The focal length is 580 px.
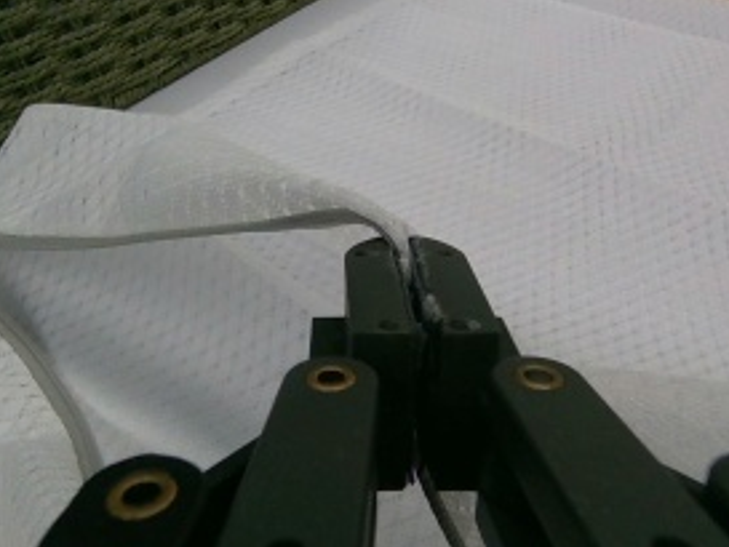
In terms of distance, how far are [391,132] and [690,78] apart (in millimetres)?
154

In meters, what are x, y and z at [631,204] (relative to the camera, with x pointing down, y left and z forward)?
(-0.027, -0.105, 0.227)

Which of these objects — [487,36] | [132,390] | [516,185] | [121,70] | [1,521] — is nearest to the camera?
[1,521]

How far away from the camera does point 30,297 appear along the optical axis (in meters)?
0.204

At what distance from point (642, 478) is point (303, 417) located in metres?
0.036

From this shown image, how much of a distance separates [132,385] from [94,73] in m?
0.172

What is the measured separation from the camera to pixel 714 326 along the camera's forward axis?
0.187m

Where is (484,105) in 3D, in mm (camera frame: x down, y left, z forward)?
(-81, -58, 279)

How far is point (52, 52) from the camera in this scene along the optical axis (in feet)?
0.842

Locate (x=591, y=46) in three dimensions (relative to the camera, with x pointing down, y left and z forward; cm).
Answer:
(-12.3, -12.3, 31.2)

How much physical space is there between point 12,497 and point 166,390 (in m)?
0.047

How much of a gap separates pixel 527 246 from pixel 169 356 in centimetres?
13.1

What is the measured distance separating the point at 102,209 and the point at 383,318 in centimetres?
14.6

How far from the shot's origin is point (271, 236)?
0.685 feet

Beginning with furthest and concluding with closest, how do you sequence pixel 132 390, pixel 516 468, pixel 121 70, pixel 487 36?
1. pixel 487 36
2. pixel 121 70
3. pixel 132 390
4. pixel 516 468

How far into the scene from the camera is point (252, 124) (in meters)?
0.281

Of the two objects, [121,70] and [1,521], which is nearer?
[1,521]

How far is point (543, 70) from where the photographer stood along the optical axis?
0.298 meters

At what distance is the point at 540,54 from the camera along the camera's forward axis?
0.309 m

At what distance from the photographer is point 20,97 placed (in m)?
0.254

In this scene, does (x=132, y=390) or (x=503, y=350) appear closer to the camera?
(x=503, y=350)

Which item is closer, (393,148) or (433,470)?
(433,470)

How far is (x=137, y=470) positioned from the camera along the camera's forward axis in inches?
2.40
